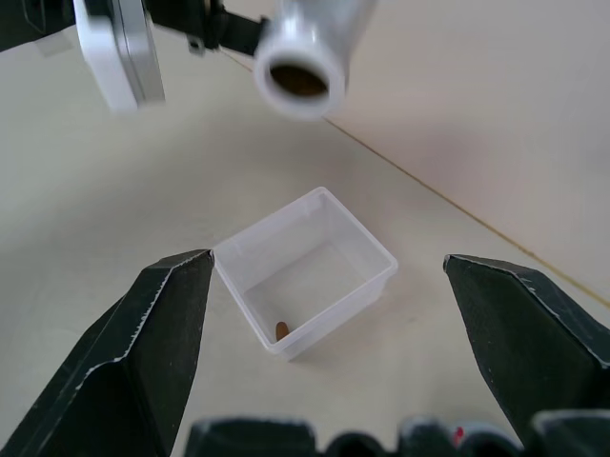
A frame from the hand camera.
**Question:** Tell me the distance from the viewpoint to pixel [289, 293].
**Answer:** 9.7 inches

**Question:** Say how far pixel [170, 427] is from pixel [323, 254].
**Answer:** 7.8 inches

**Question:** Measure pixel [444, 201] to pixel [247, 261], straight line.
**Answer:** 6.0 inches

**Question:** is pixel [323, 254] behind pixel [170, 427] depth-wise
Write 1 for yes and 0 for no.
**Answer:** 1

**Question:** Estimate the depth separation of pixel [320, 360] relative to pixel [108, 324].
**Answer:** 5.9 inches

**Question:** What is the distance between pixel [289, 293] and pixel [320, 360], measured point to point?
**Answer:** 1.9 inches

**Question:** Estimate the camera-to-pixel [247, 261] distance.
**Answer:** 9.9 inches

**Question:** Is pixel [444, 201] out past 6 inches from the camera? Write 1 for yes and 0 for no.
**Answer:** 1

